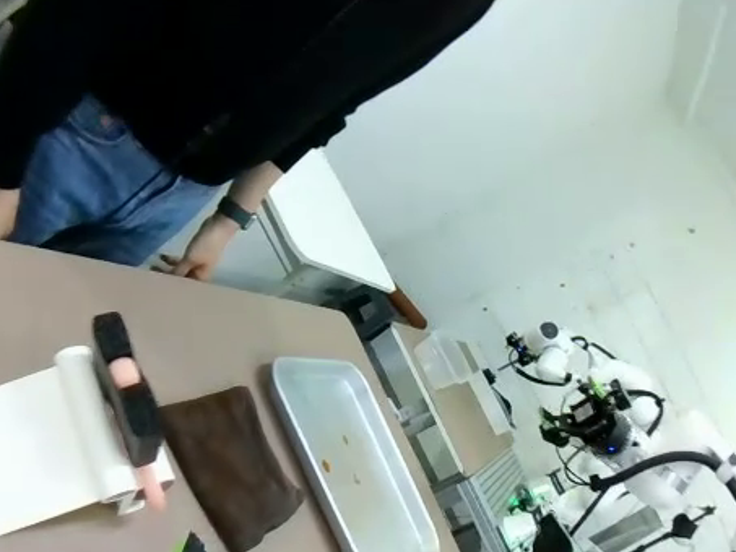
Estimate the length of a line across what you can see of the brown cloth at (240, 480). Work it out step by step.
Physical size ≈ 16.0 cm
Opposite edges: (198, 398), (267, 532)
Apparent size = √((267 − 198)² + (532 − 398)²) = 151 px
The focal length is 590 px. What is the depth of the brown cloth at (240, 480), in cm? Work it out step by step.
Distance from the camera = focal length × physical size / apparent size = 590 × 16.0 / 151 = 62.5 cm
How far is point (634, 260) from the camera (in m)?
3.465
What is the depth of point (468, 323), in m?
3.997
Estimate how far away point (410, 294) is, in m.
4.210
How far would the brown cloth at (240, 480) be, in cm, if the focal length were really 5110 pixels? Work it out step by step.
Distance from the camera = focal length × physical size / apparent size = 5110 × 16.0 / 151 = 541.5 cm
